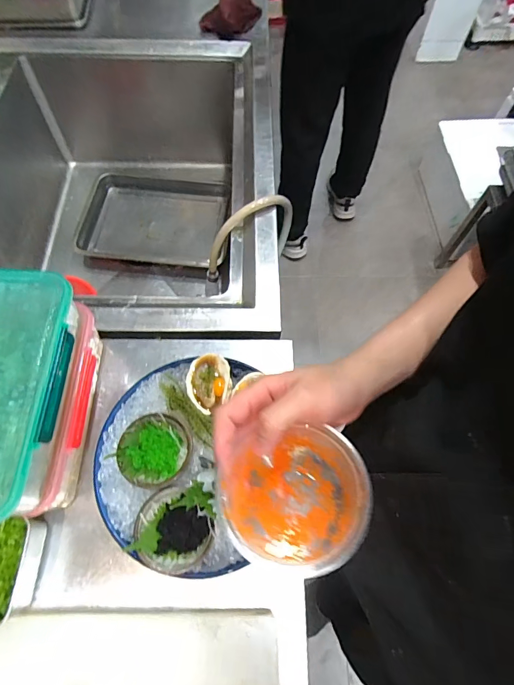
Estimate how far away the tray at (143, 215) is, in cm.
105.1
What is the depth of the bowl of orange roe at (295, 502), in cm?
29.3
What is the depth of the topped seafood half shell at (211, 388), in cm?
47.7
